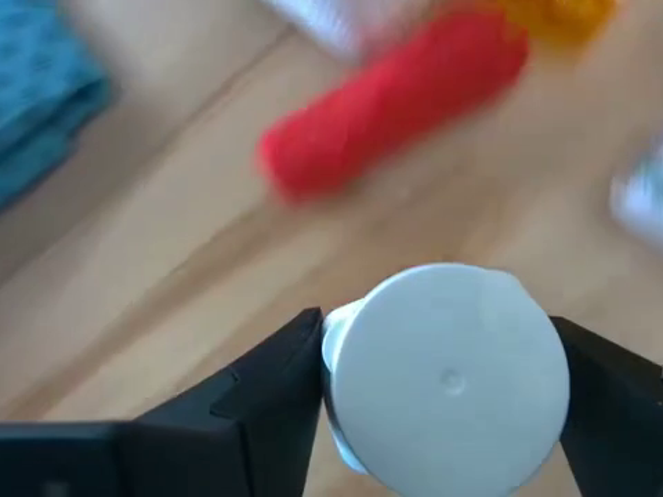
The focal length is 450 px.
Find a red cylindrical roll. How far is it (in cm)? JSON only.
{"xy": [394, 101], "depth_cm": 17.6}
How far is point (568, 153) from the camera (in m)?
0.204
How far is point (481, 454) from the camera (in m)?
0.077
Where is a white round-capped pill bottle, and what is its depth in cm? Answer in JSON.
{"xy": [445, 380], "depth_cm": 7.9}
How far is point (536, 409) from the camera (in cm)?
7.9
